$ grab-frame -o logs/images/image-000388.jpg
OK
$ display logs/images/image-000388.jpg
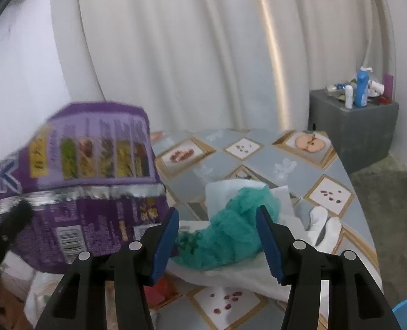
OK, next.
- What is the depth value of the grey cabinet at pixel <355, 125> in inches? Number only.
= 22.9
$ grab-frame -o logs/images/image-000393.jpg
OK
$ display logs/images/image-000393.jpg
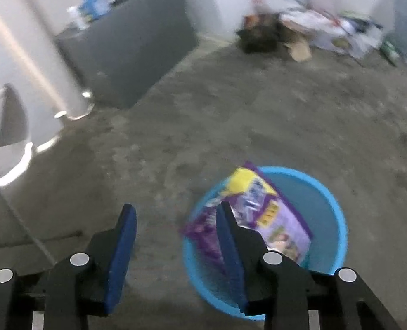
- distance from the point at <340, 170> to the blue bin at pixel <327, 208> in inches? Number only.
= 11.7
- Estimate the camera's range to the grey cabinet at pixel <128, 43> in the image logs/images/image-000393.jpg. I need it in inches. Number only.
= 35.7
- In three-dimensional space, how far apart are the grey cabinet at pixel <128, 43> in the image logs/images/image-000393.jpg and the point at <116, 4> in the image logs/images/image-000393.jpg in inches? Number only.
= 7.2
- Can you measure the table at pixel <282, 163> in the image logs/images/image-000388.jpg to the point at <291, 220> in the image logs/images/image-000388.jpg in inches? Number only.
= 6.7
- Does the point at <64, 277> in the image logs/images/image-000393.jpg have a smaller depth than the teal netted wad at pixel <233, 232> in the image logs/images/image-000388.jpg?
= yes
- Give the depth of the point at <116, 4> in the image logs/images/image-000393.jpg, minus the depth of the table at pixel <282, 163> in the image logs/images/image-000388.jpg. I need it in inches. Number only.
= 20.8
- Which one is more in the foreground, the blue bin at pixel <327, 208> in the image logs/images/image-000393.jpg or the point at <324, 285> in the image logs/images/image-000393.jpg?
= point at <324, 285> in the image logs/images/image-000393.jpg
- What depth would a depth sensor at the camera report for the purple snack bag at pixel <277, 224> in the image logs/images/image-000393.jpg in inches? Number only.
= 15.4
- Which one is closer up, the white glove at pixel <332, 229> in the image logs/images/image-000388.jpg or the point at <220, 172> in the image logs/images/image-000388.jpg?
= white glove at pixel <332, 229> in the image logs/images/image-000388.jpg
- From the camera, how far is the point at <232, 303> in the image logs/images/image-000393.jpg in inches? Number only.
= 13.0
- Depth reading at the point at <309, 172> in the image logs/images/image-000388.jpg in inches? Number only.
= 10.7
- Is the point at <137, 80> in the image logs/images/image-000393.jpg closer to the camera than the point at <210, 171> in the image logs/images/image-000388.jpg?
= no
